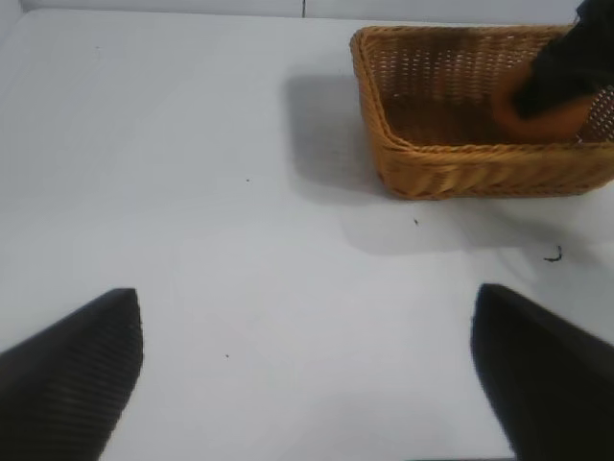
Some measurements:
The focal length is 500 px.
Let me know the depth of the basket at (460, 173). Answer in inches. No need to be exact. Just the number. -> 17
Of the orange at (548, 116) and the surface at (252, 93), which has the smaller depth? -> orange at (548, 116)
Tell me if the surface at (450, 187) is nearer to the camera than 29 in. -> Yep.
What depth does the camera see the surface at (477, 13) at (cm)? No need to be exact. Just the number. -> 71
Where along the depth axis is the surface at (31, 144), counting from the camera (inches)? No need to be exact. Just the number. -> 20
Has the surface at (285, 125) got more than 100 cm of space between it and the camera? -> Nope.
